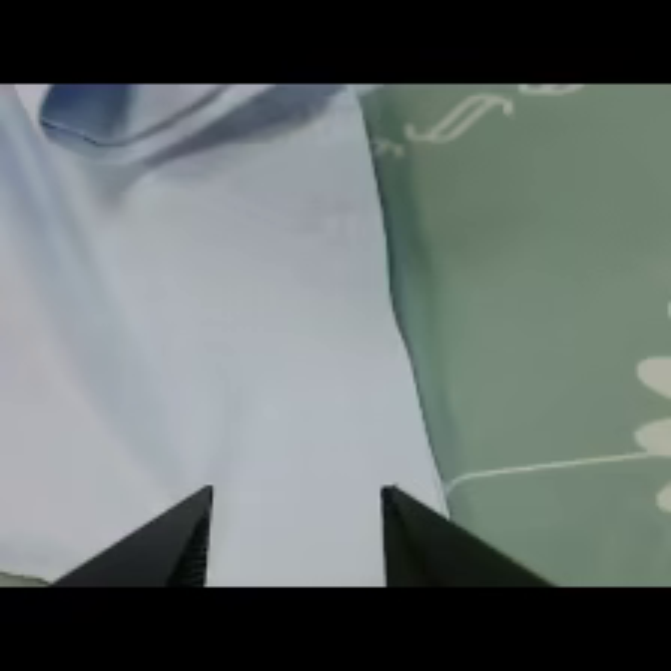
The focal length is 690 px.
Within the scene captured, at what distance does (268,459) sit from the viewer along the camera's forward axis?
30.7cm

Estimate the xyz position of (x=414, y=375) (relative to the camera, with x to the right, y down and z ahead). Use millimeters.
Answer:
(47, 1, 259)

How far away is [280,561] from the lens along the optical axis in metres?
0.323

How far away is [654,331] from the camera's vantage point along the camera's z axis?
0.212 meters

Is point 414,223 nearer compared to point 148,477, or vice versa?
point 414,223

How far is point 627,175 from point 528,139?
0.031 metres

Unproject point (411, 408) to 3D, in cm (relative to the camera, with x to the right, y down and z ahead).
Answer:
(4.6, 1.4, 26.3)

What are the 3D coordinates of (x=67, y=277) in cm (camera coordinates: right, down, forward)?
(-10.8, -4.6, 33.3)

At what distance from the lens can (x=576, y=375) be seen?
0.228m

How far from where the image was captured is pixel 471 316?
0.787 ft

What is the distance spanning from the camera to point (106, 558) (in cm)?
14.2

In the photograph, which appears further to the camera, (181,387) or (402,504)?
(181,387)

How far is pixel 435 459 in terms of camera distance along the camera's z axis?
0.872 feet

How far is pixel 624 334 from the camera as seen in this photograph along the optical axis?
0.711 ft

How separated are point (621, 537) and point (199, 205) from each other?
7.99 inches

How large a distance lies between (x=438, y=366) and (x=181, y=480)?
0.150m

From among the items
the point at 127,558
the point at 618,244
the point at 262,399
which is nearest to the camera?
the point at 127,558

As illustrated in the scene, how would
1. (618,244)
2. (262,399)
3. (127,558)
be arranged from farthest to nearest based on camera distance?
(262,399) → (618,244) → (127,558)

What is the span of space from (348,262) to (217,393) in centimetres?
9.2

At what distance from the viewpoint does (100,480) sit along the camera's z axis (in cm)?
37.0

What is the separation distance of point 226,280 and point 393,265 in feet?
0.247

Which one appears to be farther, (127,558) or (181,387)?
(181,387)

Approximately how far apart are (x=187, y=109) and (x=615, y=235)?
0.539 ft
